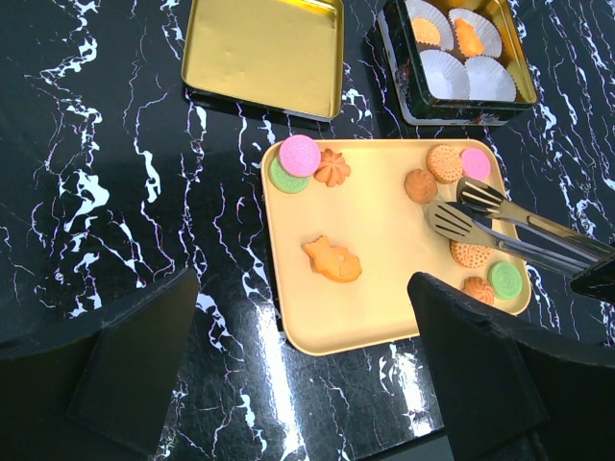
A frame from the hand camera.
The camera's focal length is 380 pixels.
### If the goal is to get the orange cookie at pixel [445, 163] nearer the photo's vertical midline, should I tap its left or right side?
Right.

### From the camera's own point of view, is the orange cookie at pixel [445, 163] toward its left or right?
Right.

